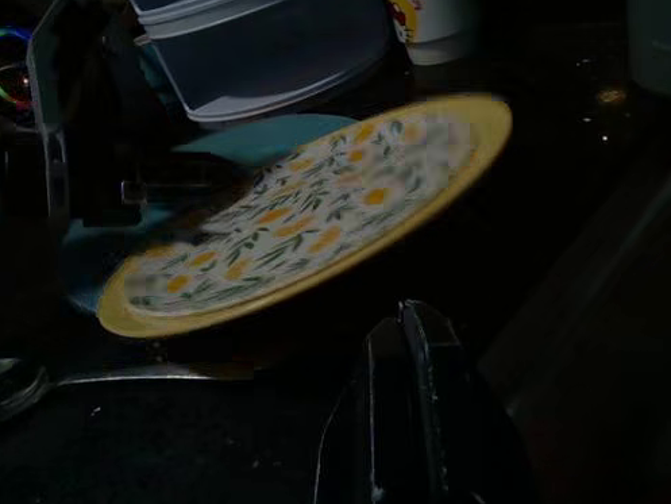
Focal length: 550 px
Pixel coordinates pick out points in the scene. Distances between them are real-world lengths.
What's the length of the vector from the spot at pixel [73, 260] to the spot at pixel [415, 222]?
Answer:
21.6cm
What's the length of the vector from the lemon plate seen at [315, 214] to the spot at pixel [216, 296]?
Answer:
6.9cm
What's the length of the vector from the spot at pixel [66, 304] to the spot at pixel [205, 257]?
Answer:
9.2cm
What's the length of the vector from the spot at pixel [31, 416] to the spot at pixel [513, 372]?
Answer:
20.5cm
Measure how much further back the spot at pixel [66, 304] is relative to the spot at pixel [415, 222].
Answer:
10.5cm
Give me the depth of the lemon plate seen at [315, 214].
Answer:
27.7cm
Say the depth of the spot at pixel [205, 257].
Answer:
27.9cm
